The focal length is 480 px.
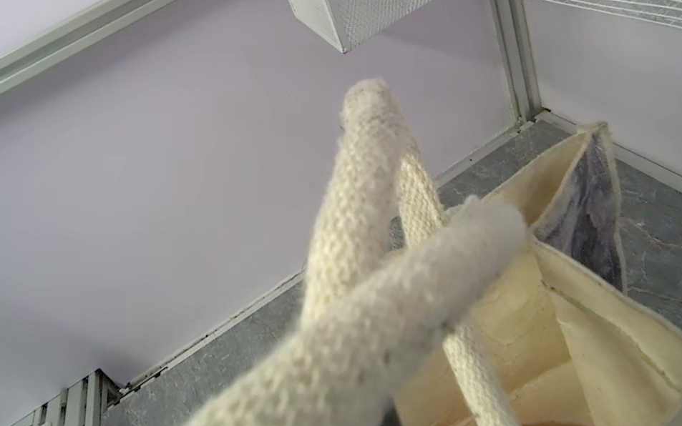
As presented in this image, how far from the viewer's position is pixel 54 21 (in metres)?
0.461

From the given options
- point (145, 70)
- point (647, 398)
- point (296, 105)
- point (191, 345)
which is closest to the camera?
point (647, 398)

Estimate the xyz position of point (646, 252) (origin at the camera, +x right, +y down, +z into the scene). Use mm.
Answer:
(311, 34, 502)

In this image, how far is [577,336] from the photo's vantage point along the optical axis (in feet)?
0.792

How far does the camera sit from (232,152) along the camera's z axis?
2.031 ft

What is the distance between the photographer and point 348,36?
1.384 ft

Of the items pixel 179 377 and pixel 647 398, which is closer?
pixel 647 398

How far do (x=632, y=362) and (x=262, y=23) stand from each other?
48.2 cm

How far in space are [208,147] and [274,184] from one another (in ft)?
0.345

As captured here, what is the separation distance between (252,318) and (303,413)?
24.13 inches

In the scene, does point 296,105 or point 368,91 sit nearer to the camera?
point 368,91

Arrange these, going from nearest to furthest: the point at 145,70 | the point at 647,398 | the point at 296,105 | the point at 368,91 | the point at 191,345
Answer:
1. the point at 368,91
2. the point at 647,398
3. the point at 145,70
4. the point at 296,105
5. the point at 191,345

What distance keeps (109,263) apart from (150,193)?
10.4cm

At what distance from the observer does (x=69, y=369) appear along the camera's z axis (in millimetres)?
683

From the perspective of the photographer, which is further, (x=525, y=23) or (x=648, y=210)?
(x=525, y=23)

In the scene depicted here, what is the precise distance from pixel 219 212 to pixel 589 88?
51.3 centimetres

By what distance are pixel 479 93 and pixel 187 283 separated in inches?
19.75

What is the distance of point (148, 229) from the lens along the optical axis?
2.056 feet

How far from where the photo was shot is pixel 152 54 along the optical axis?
0.523 metres

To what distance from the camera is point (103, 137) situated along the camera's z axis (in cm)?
54.9

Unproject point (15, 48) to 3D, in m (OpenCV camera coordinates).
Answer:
(-0.321, -0.153, 0.455)

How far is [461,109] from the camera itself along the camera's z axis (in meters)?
0.726

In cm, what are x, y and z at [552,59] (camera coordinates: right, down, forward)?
(29.6, -20.3, 65.3)
